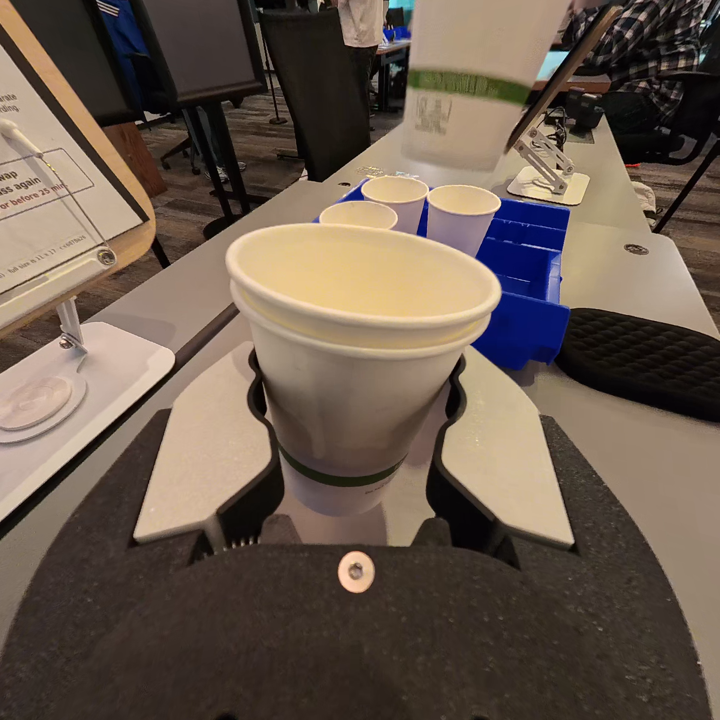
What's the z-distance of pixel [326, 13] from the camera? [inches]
Approx. 39.7 in

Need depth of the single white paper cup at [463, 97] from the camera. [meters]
Approx. 0.154 m

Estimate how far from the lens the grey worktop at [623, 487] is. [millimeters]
Approx. 255 mm

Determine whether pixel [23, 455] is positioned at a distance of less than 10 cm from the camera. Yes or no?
No

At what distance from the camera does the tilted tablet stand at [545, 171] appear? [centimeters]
Approx. 71.1 cm

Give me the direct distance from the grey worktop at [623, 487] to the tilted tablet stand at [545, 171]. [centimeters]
Approx. 74.6 cm

